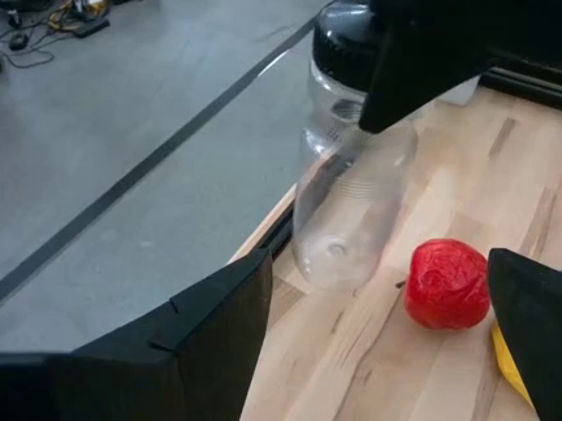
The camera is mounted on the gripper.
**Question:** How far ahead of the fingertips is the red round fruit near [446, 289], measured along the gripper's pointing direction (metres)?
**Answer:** 0.195

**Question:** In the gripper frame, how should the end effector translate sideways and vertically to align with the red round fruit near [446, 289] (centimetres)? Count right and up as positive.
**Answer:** 7.1, -13.4

